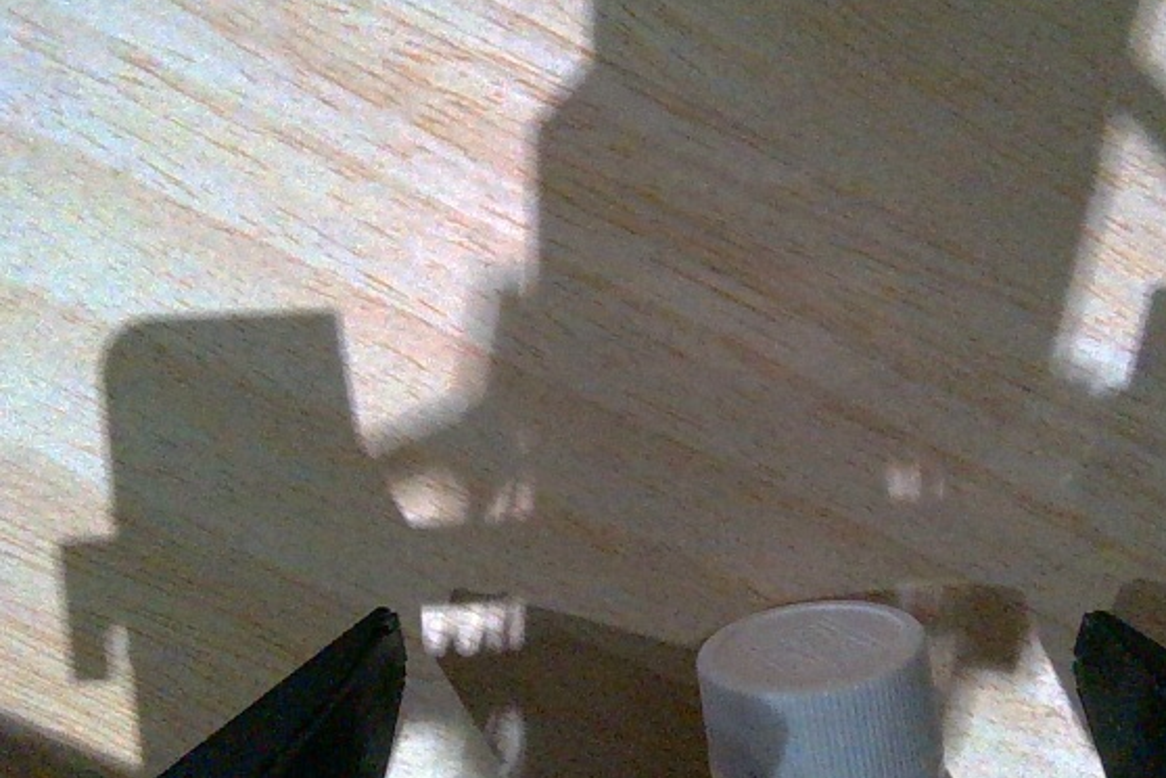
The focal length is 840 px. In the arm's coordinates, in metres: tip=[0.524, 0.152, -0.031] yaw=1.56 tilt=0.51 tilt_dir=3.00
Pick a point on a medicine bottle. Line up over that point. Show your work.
Medicine bottle: pixel (818, 705)
Where the gripper would land: (731, 637)
Offset right in the picture ≈ 0.008 m
Offset up in the picture ≈ -0.005 m
Picture right, in the arm's axes = (cos(yaw), sin(yaw)) = (cos(1.56), sin(1.56)) = (0.011, 1.000)
Picture up, in the arm's axes = (-sin(yaw), cos(yaw)) = (-1.000, 0.011)
Move = offset right · picture right + offset up · picture up = 0.008 · (0.011, 1.000) + (-0.005) · (-1.000, 0.011) = (0.005, 0.008) m
Target = tip + move = (0.524, 0.152) + (0.005, 0.008) = (0.529, 0.160) m
Distance to move = √(0.005² + 0.008²) = 0.009 m
Lined up before the move (within 0.02 m)? 0.009 < 0.02, so yes
